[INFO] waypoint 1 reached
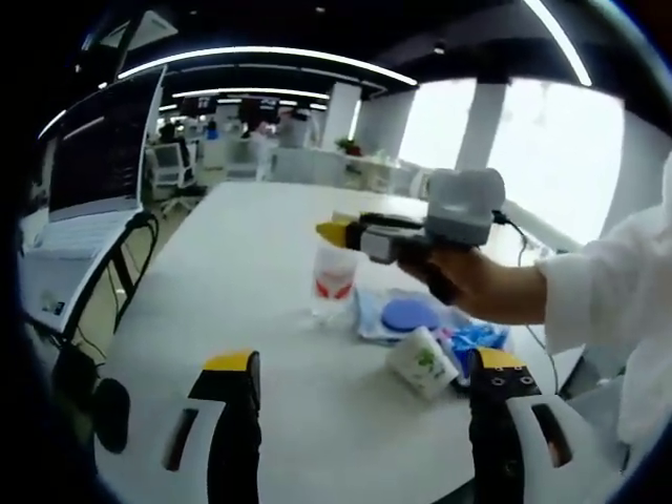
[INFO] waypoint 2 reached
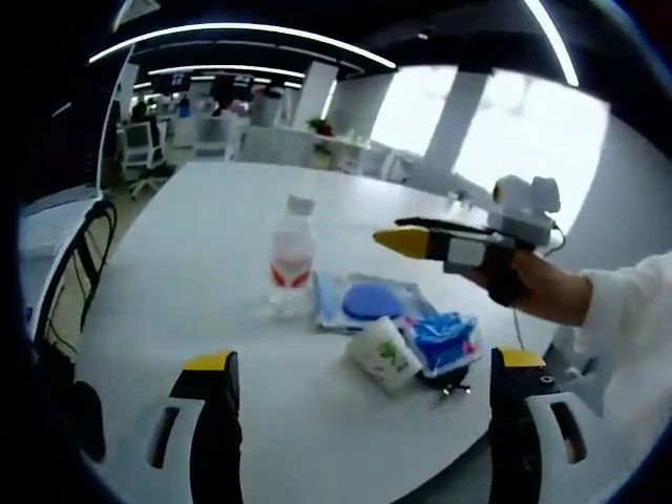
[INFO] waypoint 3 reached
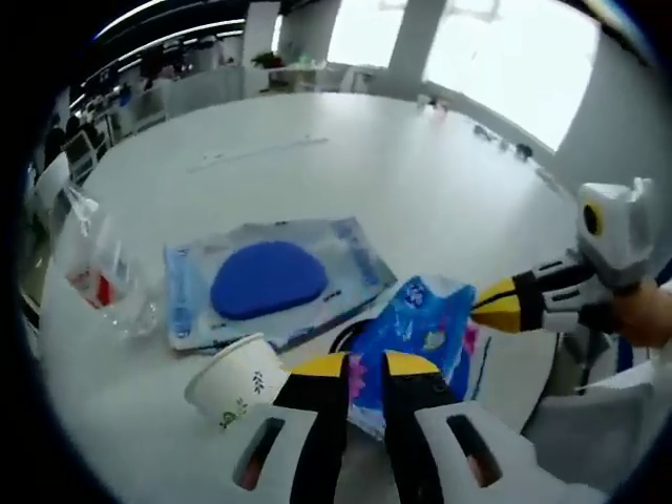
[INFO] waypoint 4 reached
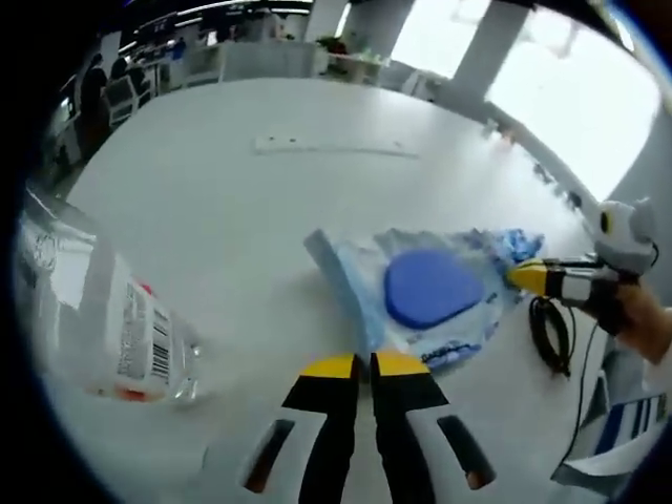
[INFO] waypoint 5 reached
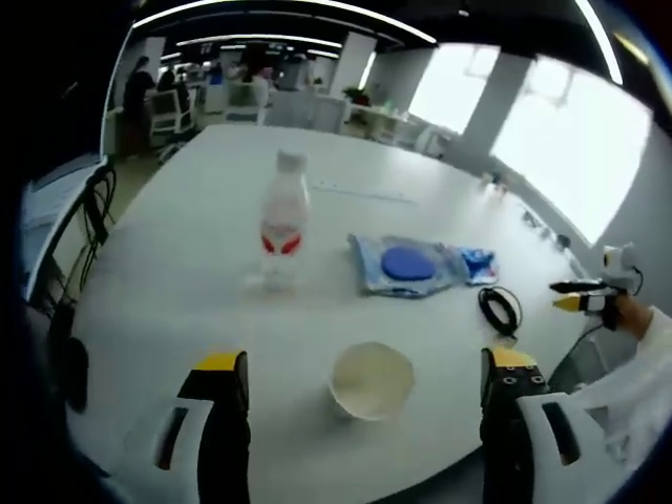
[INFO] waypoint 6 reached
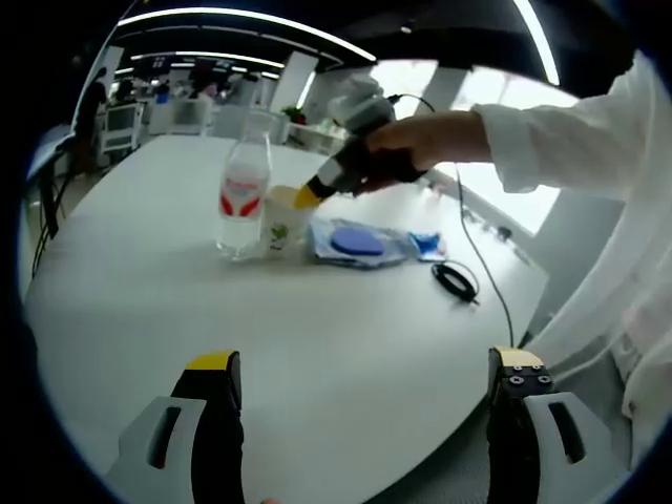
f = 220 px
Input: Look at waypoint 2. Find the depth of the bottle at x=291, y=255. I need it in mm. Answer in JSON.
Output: {"value_mm": 247}
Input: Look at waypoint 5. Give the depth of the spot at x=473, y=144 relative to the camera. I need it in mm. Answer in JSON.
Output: {"value_mm": 2465}
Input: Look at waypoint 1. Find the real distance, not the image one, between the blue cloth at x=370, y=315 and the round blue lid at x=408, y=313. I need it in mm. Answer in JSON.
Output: {"value_mm": 73}
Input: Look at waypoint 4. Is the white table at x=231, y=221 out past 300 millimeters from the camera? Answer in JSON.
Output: {"value": false}
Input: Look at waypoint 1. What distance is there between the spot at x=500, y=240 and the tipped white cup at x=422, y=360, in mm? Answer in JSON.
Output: {"value_mm": 1059}
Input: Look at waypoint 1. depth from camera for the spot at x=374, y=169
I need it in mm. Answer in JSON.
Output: {"value_mm": 3439}
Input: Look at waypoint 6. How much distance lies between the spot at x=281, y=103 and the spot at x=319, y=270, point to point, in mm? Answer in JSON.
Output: {"value_mm": 5660}
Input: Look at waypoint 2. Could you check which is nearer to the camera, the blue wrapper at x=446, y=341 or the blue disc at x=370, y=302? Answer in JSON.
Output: {"value": "blue wrapper"}
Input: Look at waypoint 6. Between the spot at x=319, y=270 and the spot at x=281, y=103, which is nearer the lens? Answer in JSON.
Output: {"value": "spot at x=319, y=270"}
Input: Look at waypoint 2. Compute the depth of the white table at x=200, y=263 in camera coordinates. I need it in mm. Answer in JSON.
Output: {"value_mm": 327}
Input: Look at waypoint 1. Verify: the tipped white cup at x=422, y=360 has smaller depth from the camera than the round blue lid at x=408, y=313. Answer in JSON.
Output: {"value": true}
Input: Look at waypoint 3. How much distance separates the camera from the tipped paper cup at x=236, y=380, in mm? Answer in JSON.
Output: {"value_mm": 91}
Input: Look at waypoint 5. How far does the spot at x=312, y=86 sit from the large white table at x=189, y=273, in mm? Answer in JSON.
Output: {"value_mm": 2697}
